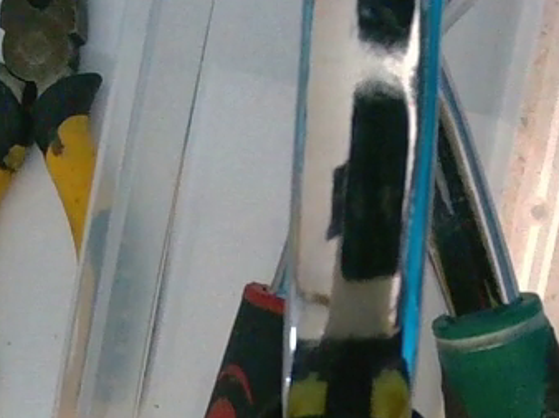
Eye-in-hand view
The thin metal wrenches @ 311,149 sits 6.2 centimeters from the camera.
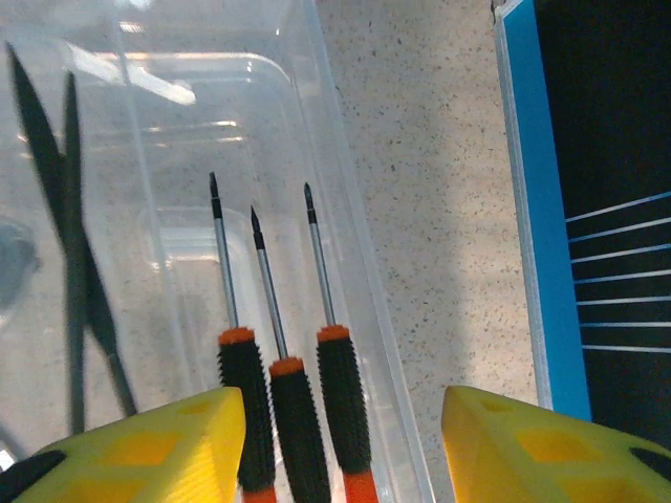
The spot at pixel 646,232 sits 30.2 centimeters from the camera.
